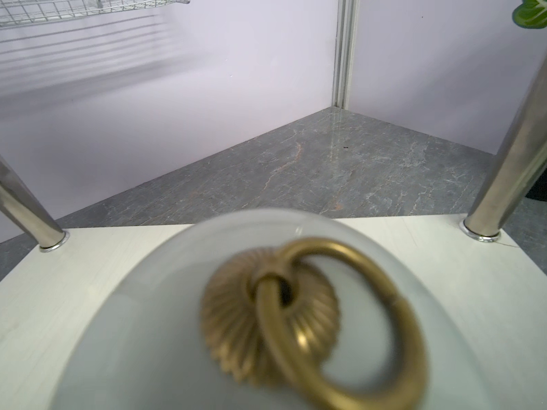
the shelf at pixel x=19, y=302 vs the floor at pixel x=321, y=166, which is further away The floor
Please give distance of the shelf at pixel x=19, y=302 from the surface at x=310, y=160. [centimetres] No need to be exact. 45 cm
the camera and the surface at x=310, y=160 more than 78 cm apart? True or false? False
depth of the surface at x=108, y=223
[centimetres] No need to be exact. 38 cm
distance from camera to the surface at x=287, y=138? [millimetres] 556 mm
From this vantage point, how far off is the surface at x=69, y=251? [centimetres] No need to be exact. 25 cm
